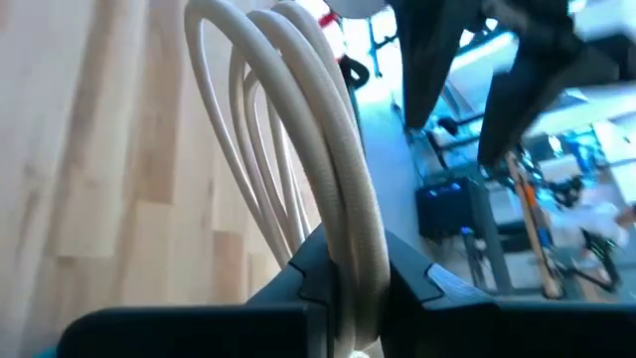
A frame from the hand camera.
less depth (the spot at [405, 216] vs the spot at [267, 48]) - The spot at [267, 48].
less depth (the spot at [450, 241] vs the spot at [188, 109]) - The spot at [188, 109].
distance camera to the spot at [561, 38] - 17.7 cm.
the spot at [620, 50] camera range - 17.9 cm.
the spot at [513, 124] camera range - 18.3 cm.
